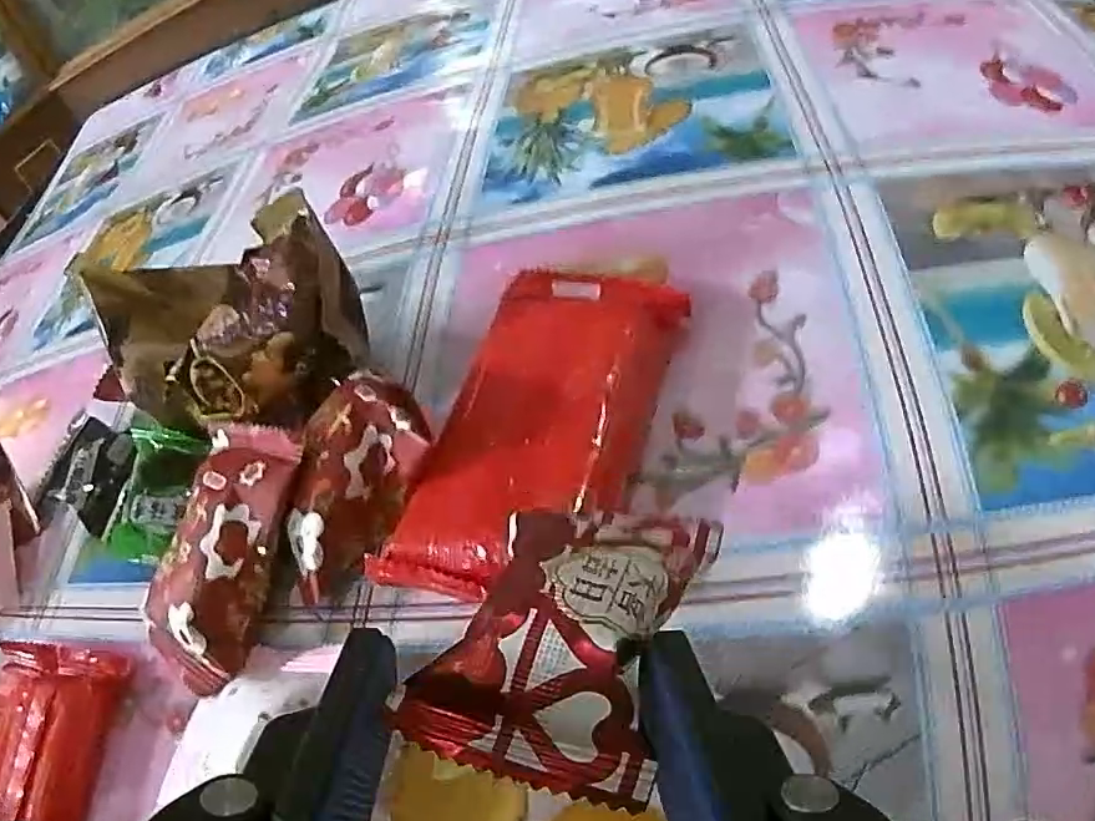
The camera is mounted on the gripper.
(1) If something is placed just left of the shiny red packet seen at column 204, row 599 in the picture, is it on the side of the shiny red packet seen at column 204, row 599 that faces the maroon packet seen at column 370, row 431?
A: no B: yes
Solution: A
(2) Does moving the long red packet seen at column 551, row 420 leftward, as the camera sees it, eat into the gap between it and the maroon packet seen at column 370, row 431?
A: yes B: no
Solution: A
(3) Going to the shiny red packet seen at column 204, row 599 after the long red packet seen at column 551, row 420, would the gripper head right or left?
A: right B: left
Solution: B
